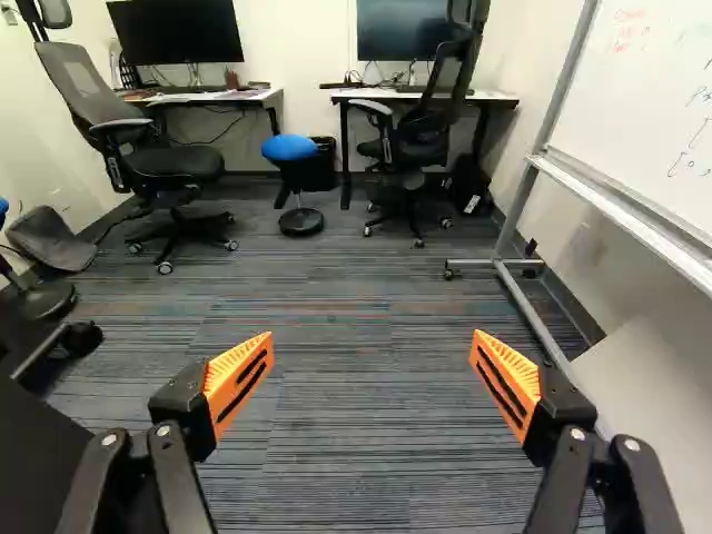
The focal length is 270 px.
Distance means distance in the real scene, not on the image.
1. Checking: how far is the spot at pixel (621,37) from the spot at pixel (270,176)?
about 2.627 meters
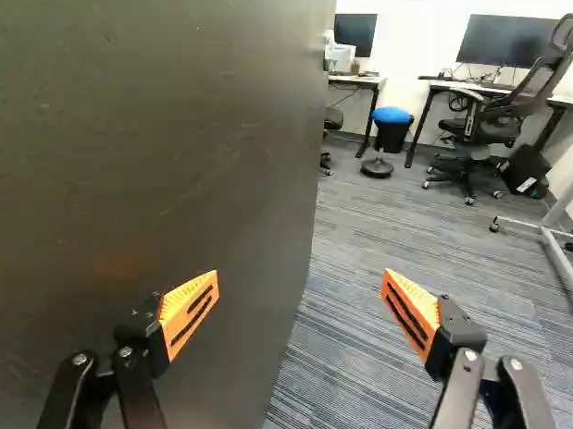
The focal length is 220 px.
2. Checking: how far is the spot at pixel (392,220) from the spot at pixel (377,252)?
about 0.410 meters
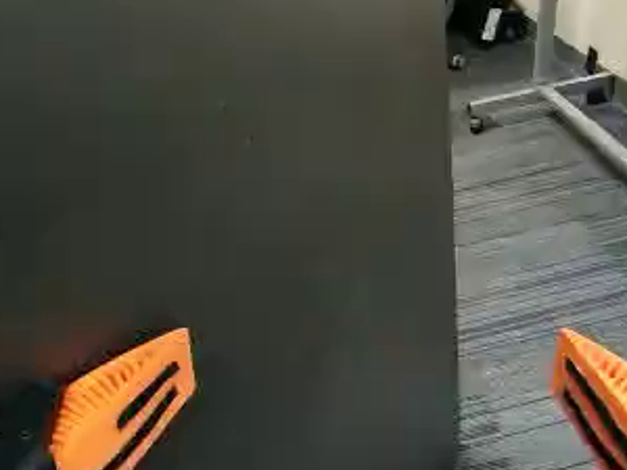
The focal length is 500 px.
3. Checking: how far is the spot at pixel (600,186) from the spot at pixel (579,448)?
about 0.869 meters
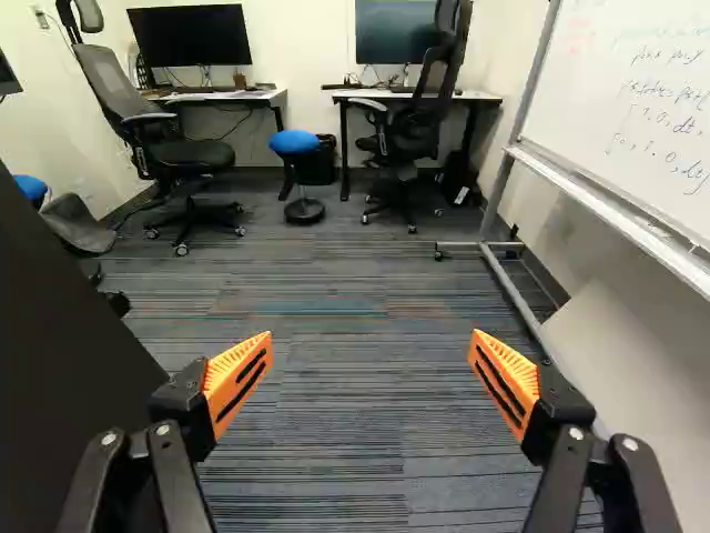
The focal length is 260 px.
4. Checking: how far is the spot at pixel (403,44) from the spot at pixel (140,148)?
about 1.912 meters
